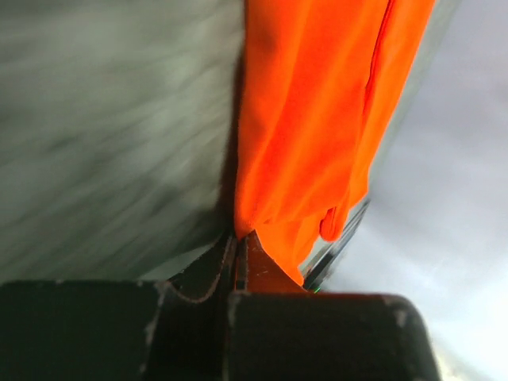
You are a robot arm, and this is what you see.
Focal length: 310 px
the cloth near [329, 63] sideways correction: 1.4 inches to the right
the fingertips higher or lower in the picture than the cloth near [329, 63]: lower
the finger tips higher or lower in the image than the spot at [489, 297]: higher
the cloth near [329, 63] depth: 5.0 inches
